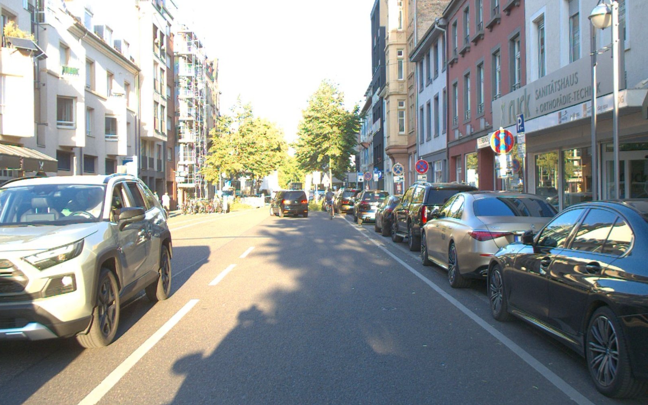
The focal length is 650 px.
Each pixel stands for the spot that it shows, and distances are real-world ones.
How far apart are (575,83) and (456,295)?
21.8 ft

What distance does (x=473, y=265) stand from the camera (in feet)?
31.6

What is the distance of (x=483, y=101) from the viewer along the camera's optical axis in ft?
87.8

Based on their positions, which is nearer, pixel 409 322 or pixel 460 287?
pixel 409 322

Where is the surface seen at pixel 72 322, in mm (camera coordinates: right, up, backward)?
(-2161, -980, -5626)

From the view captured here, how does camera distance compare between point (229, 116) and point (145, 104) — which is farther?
point (229, 116)

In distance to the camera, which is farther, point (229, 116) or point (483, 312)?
point (229, 116)

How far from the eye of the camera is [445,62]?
33728 millimetres

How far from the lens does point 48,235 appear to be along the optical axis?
19.3ft

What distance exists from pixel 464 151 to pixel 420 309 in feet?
71.5

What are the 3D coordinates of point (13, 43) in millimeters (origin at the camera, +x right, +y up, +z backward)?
(-13213, 6458, -27573)

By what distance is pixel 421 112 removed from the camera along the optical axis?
40.9 m

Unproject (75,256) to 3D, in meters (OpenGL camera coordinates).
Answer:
(-2.18, -0.45, -5.75)

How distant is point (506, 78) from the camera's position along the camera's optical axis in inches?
897

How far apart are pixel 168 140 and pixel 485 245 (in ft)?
159

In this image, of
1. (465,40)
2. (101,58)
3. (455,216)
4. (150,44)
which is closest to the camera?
(455,216)

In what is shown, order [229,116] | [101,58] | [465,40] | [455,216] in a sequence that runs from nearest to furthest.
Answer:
1. [455,216]
2. [465,40]
3. [101,58]
4. [229,116]

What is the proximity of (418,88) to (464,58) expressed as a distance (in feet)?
41.0

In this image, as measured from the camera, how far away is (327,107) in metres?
56.5

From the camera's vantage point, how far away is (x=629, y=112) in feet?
42.0

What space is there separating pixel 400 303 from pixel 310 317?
4.88 feet

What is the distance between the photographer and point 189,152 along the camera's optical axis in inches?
2476

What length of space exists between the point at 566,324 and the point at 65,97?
3304 cm
